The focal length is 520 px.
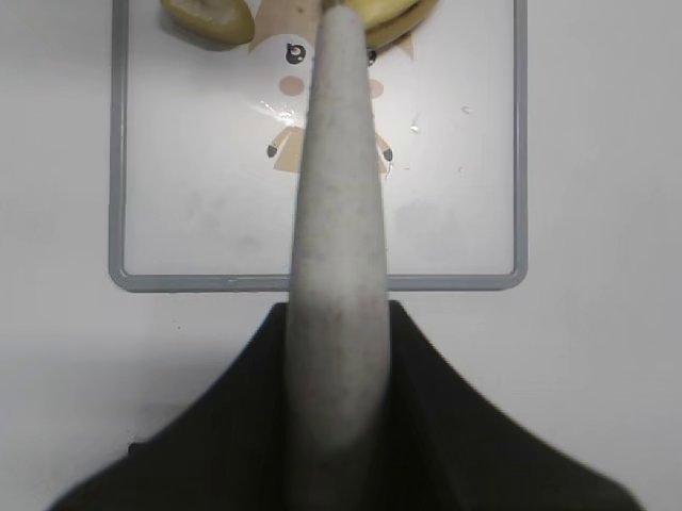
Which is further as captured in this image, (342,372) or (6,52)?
(6,52)

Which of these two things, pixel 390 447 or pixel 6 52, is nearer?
pixel 390 447

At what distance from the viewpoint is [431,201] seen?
27.9cm

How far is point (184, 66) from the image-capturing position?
0.885 feet

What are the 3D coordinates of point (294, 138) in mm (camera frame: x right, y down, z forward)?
(-25, -51, 273)

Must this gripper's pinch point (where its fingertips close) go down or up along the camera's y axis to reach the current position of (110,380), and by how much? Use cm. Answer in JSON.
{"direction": "down", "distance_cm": 4.9}

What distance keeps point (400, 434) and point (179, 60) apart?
240mm

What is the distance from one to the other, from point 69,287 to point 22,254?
0.028 metres

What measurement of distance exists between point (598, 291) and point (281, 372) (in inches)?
9.85

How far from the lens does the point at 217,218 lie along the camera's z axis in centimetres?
27.1

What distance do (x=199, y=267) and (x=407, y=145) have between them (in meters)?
0.126

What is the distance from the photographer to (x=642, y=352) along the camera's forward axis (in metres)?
0.291

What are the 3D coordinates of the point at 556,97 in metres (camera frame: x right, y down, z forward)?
(0.116, -0.075, 0.286)

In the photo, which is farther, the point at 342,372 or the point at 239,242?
the point at 239,242

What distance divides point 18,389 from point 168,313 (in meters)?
0.084

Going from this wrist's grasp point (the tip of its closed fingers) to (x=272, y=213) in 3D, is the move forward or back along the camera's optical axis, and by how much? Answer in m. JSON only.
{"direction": "forward", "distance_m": 0.151}

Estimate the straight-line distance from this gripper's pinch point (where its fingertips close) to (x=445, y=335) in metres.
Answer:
0.175

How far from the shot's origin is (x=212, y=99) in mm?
270

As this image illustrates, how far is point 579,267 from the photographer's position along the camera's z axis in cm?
28.8

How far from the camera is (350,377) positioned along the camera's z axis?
8.5 cm

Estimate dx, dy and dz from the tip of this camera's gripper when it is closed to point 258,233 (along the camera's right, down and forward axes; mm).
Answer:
(-43, -27, 151)

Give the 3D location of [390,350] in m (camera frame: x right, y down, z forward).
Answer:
(0.009, 0.021, 0.094)

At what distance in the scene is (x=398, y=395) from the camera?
86 mm

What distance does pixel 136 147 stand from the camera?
268 mm

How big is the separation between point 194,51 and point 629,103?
235 millimetres
